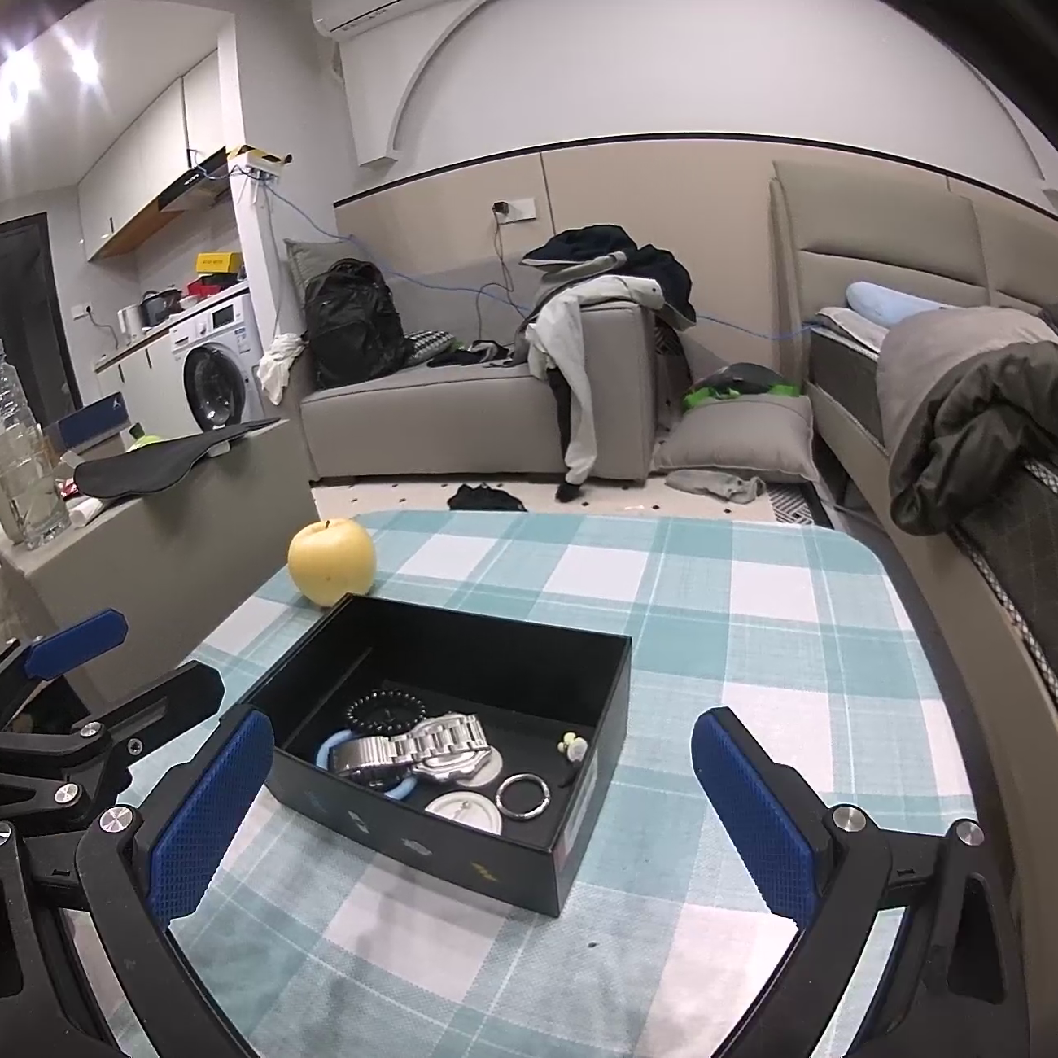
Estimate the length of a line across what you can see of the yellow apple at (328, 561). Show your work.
Actual span: about 7.4 cm
Edge pixels: (290, 576), (373, 545)
Span in pixels = sqrt((373 - 290)^2 + (576 - 545)^2) = 89 px
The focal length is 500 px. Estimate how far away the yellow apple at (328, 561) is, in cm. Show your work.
Distance from the camera = focal length * actual span / span in pixels = 500 * 7.4 / 89 = 41.6 cm
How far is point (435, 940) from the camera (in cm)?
17.7
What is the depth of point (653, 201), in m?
1.426
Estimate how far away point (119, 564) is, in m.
0.375
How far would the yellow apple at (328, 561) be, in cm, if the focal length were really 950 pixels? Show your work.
Distance from the camera = focal length * actual span / span in pixels = 950 * 7.4 / 89 = 79.0 cm
